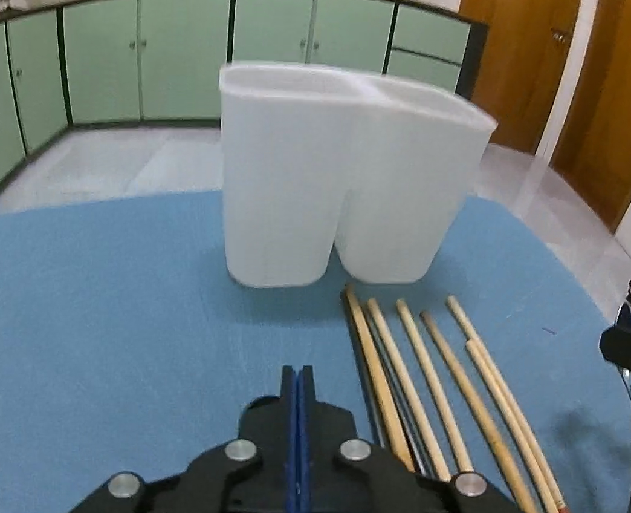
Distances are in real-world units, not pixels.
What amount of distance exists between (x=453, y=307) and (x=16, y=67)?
1873 mm

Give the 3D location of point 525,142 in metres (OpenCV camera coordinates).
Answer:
(1.563, -0.872, 2.363)

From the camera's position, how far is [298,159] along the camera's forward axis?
17.4cm

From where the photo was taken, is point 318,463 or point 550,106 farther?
point 550,106

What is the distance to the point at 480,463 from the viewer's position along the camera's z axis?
0.154 metres

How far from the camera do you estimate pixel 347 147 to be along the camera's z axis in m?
0.178

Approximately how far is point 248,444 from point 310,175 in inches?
5.38

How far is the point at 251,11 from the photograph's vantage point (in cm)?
141.1

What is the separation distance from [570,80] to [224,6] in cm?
226.9

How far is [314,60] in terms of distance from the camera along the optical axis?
157.5 centimetres

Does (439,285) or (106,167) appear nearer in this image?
(439,285)

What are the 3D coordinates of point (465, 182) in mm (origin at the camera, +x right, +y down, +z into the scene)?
(88, -44, 203)

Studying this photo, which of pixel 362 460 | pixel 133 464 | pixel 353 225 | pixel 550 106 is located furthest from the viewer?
pixel 550 106

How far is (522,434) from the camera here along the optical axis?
0.163 meters

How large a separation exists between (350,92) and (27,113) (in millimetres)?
1830

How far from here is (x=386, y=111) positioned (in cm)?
16.4

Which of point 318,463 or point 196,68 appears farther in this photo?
point 196,68

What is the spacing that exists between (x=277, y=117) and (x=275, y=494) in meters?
0.142

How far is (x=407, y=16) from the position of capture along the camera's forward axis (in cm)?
141.8

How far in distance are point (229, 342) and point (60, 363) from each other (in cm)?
9.9

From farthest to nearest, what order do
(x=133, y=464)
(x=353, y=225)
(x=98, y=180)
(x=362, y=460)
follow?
1. (x=98, y=180)
2. (x=353, y=225)
3. (x=133, y=464)
4. (x=362, y=460)

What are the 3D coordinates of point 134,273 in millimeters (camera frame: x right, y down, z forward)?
(-119, 9, 225)

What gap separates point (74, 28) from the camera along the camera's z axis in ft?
4.385
